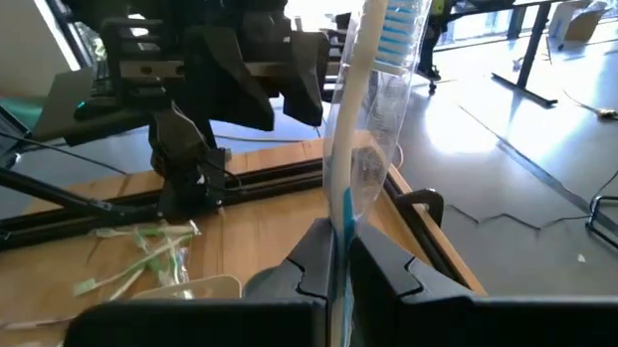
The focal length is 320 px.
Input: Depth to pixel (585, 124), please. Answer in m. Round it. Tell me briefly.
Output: Along the camera's viewing axis, pixel (585, 124) is 2.2 meters out.
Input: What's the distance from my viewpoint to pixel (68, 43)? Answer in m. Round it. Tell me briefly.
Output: The depth of pixel (68, 43) is 3.0 meters.
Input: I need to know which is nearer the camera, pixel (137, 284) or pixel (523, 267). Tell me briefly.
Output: Checking pixel (137, 284) against pixel (523, 267), the one with less depth is pixel (137, 284).
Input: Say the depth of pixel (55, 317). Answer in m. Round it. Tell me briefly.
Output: The depth of pixel (55, 317) is 0.5 meters.
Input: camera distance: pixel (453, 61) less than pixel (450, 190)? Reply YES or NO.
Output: NO.
